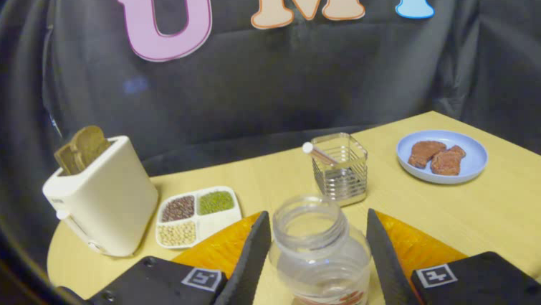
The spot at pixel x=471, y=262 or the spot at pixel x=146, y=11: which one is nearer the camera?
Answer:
The spot at pixel x=471, y=262
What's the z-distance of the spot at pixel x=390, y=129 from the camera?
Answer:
54.2 cm
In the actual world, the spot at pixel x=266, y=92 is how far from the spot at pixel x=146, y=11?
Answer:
42.2 cm
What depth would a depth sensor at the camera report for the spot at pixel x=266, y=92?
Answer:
59.0 cm
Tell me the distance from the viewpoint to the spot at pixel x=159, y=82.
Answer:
53.0 cm
